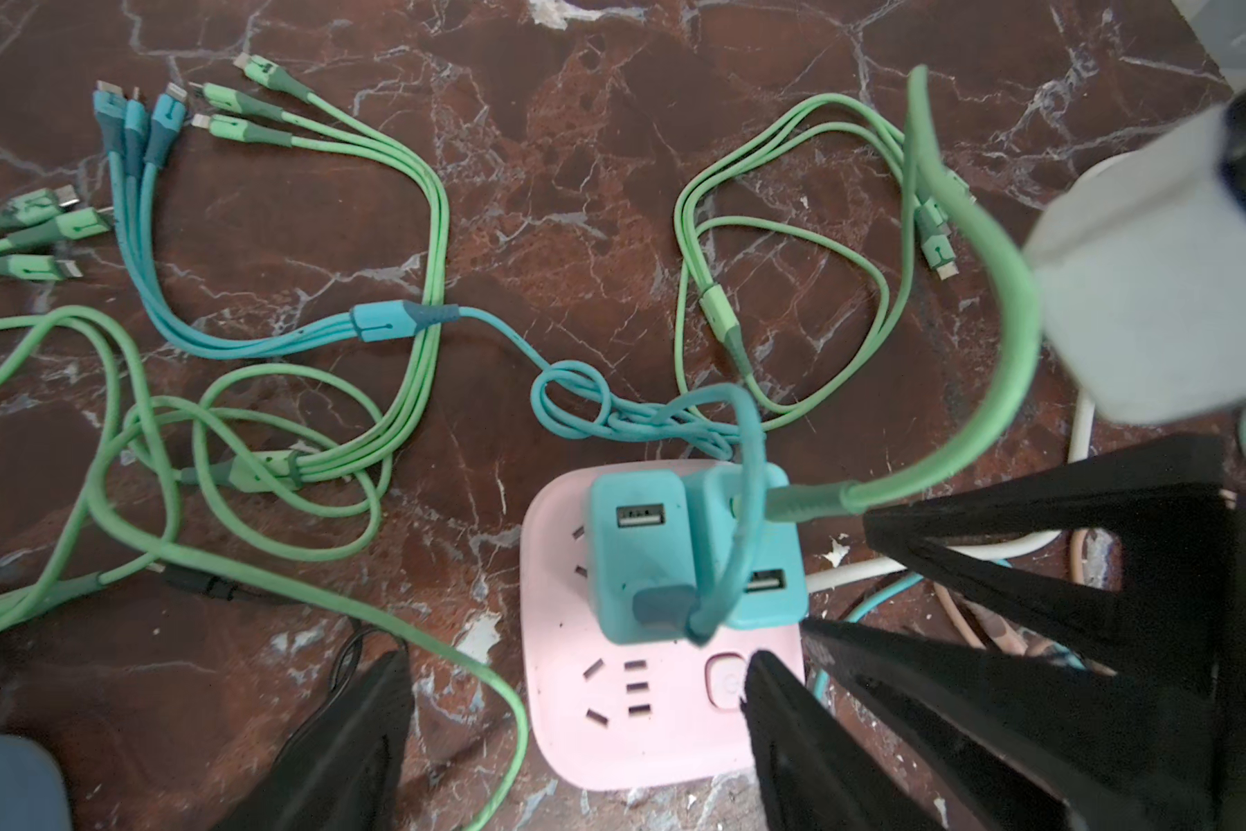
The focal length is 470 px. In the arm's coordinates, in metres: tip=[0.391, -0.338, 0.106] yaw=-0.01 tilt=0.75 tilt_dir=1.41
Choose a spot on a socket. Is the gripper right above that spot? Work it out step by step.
Socket: pixel (666, 718)
Spot straight below the gripper: (548, 632)
Error right in the image: about 0.039 m
Error up in the image: about -0.026 m
Image right, in the arm's axes = (cos(yaw), sin(yaw)) = (cos(-0.01), sin(-0.01)) = (1.000, -0.010)
Image up, in the arm's axes = (-sin(yaw), cos(yaw)) = (0.010, 1.000)
Move = error right * image right + error up * image up = 0.039 * (1.000, -0.010) + (-0.026) * (0.010, 1.000) = (0.039, -0.026) m
New position = tip + move = (0.391, -0.338) + (0.039, -0.026) = (0.430, -0.364) m
Distance to move = sqrt(0.039^2 + (-0.026)^2) = 0.047 m
Lined up (within 0.02 m)? 0.047 >= 0.02, so no
